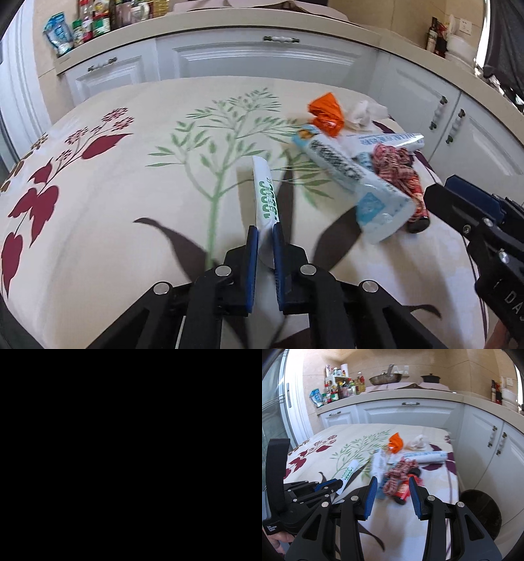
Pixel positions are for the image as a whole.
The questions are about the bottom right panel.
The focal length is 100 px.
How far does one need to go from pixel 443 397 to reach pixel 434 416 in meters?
0.161

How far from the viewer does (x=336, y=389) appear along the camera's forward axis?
0.692 m

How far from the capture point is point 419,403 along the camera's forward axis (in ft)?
1.956

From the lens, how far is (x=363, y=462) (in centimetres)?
25.0

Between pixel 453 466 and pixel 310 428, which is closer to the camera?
pixel 453 466

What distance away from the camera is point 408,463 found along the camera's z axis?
0.191 metres

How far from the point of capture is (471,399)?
1.409 ft

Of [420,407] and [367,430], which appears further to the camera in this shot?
[420,407]

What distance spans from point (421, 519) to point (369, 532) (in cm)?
9.5

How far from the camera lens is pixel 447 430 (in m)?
0.702

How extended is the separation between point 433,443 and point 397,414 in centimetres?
45.1

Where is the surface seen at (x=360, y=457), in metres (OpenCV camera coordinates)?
(-0.089, 0.010, 0.268)

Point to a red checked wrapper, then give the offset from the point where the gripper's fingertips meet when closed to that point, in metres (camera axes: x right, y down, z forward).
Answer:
(398, 477), offset (0.006, 0.003, 0.035)

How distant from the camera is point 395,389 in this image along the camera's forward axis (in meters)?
0.595

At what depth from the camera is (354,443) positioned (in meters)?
0.342

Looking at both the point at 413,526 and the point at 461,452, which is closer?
the point at 413,526

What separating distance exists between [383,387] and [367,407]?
0.222 meters

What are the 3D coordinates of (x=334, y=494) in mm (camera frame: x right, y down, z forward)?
(-119, 81, 168)

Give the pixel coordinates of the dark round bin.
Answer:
(481,514)
